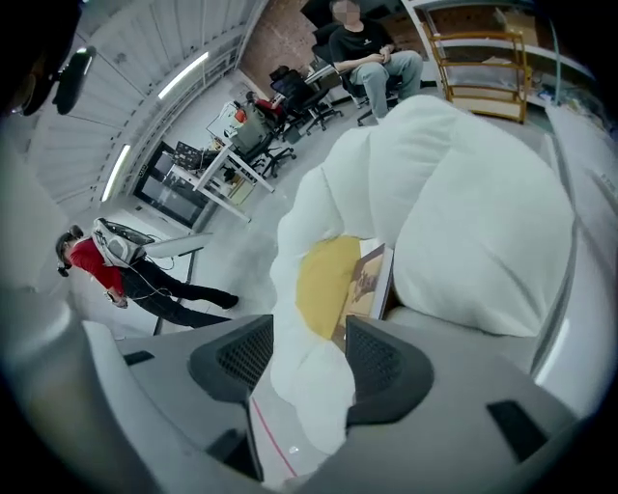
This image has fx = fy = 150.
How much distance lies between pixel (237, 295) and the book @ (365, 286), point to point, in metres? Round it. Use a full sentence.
The actual distance between pixel (237, 295) and the book @ (365, 286) is close to 1.3 metres.
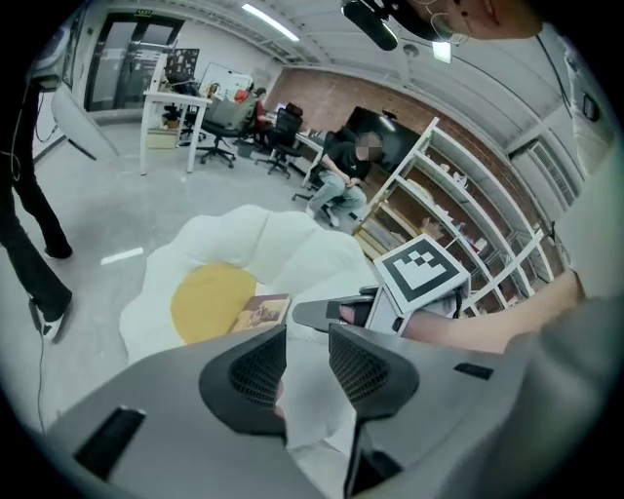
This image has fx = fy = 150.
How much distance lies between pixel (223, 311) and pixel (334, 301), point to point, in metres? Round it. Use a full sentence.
The actual distance between pixel (223, 311) and pixel (334, 301) is close to 0.4 metres.
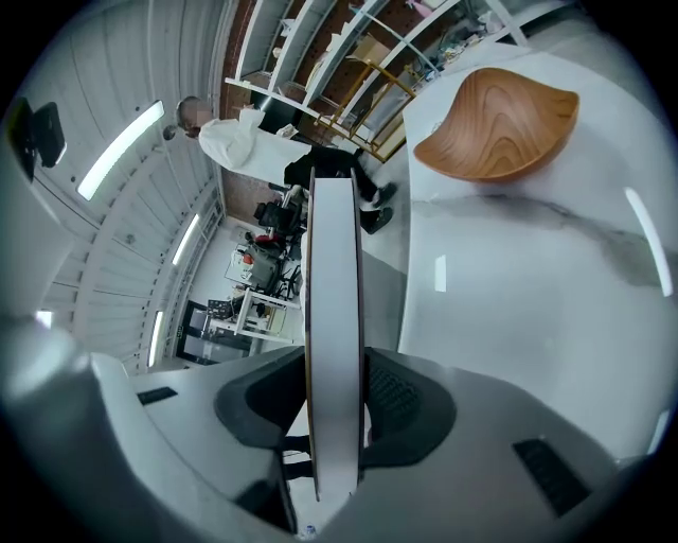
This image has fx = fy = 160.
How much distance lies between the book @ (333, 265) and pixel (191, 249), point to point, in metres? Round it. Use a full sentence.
The actual distance between the book @ (333, 265) and pixel (191, 249) is close to 5.4 metres.
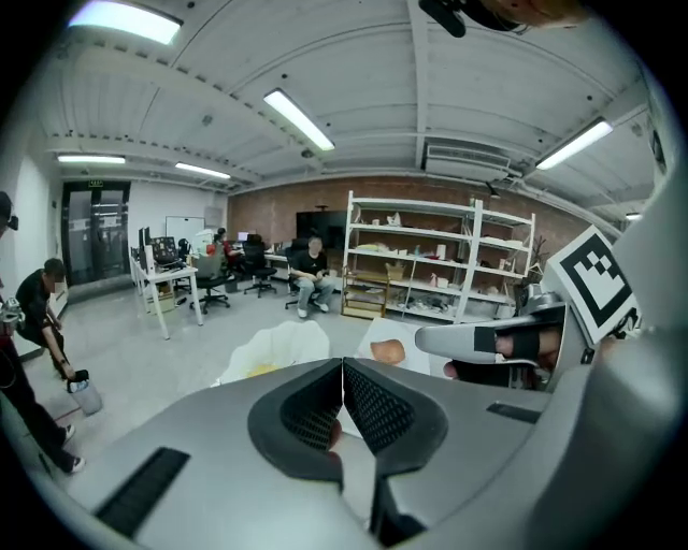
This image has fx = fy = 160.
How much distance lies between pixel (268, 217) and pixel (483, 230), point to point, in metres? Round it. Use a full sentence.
The actual distance between pixel (268, 217) and pixel (483, 230) is close to 5.0 metres.
